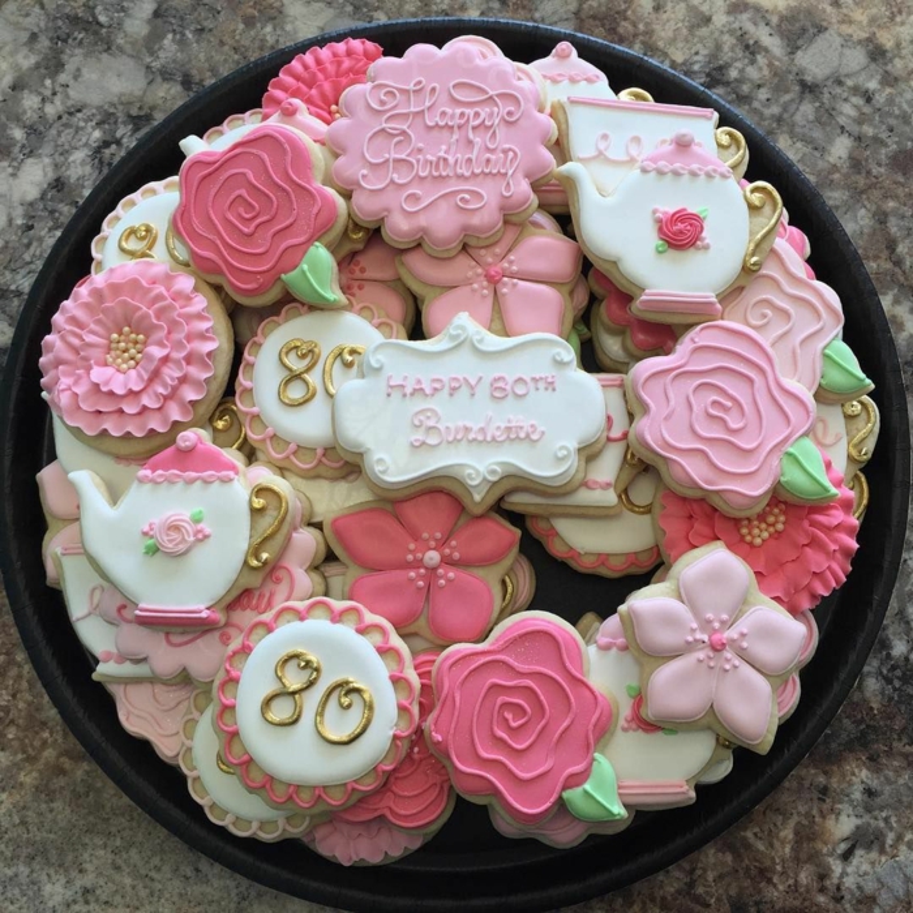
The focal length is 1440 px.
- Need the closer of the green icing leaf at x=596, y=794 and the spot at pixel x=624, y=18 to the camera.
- the green icing leaf at x=596, y=794
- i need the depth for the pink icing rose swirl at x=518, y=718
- about 57.6 centimetres
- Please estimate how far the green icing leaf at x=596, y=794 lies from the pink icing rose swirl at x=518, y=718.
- about 4.3 centimetres
